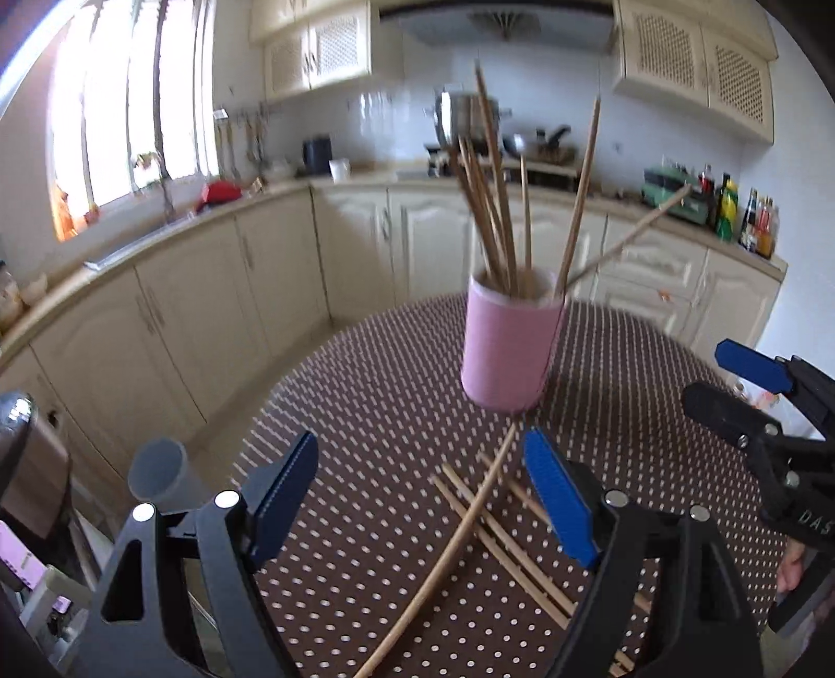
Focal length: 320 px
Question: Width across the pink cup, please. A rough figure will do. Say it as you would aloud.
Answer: Eight centimetres.

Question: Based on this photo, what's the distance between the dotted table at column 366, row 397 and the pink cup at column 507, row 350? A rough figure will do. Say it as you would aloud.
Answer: Fourteen centimetres.

